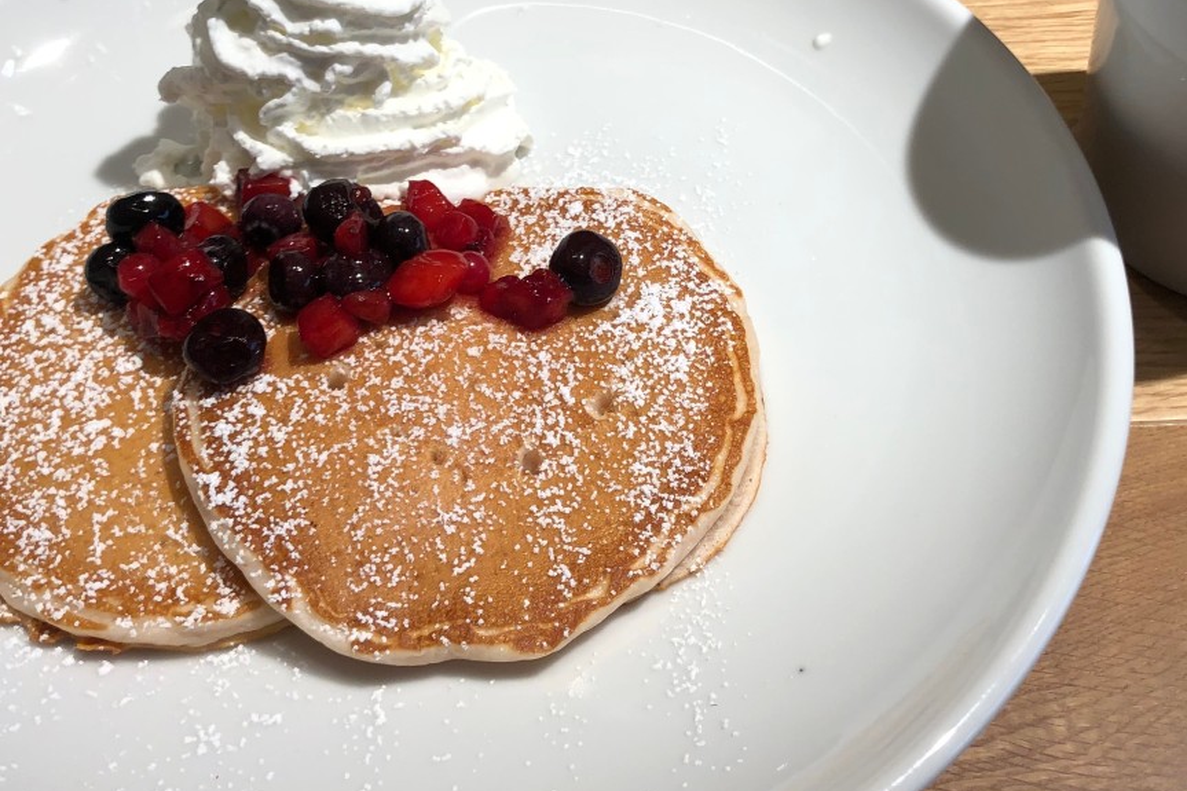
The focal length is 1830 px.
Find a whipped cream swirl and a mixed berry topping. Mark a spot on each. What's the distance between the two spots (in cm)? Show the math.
Whipped cream swirl: at (332, 65), depth: about 39.0 cm
Mixed berry topping: at (321, 266), depth: about 36.8 cm
Difference in the image plane: about 4.3 cm
Depth difference = 39.0 - 36.8 = 2.2 cm
Distance = sqrt(difference in the image plane^2 + depth difference^2) = sqrt(4.3^2 + 2.2^2) = 4.8 cm
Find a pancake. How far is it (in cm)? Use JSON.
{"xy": [488, 451], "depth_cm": 35.3}
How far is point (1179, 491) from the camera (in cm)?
36.1
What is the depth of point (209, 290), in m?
0.36
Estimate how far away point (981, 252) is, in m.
0.38
